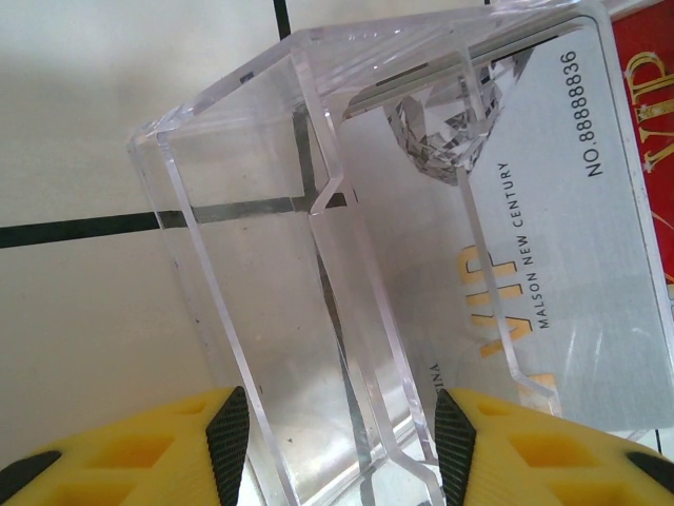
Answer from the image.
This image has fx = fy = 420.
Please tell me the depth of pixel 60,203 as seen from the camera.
Approximately 8.2 centimeters
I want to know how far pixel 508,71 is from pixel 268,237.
Approximately 6.6 centimeters
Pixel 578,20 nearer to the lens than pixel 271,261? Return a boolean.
True
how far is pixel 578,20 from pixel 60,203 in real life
Approximately 10.7 centimeters
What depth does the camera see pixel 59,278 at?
Approximately 8.1 centimeters
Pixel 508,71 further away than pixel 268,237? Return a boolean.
False
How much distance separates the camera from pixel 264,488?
Approximately 10.1 centimeters
